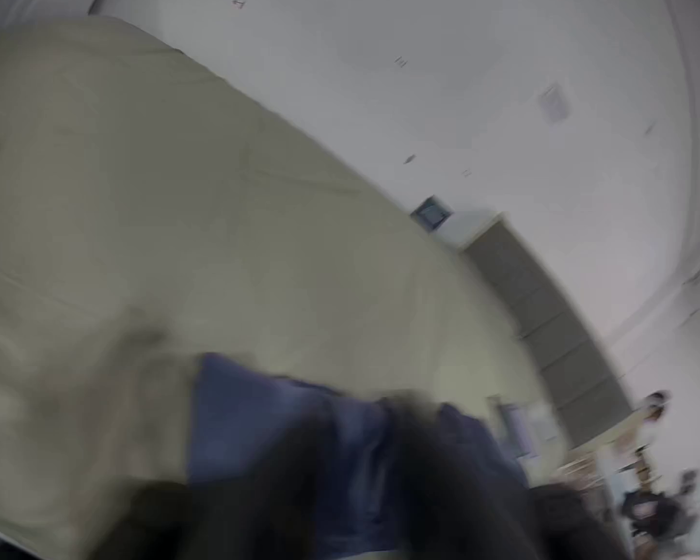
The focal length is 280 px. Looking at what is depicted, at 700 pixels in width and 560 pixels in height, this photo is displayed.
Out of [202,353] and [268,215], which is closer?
[202,353]

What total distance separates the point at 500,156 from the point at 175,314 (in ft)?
4.519

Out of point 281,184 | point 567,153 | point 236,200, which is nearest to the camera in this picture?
point 236,200

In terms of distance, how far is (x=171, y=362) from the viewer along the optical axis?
0.585 ft

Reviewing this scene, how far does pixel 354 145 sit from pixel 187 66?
0.747m

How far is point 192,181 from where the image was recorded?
330 mm

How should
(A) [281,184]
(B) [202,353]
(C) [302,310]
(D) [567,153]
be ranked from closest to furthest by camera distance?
(B) [202,353] → (C) [302,310] → (A) [281,184] → (D) [567,153]

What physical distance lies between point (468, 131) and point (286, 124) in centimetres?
77.4

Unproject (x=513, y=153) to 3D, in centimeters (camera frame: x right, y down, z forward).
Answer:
(77.6, -60.4, 107.7)

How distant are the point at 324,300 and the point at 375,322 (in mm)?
80

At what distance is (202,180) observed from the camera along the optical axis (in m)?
0.344

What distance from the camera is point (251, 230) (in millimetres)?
341

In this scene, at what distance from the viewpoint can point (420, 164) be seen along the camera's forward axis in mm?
1130

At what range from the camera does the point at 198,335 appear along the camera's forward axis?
0.685 ft

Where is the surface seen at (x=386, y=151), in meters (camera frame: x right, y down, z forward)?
(0.151, -0.550, 1.090)

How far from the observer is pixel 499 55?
771 mm

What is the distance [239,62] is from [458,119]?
92.9 cm

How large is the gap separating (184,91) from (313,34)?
1.848ft

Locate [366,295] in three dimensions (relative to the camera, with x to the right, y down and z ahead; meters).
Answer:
(0.024, 0.022, 0.399)

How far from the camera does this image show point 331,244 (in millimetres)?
435

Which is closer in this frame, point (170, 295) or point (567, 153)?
point (170, 295)

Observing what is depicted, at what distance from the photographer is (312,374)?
0.833 ft

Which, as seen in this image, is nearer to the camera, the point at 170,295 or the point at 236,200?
the point at 170,295
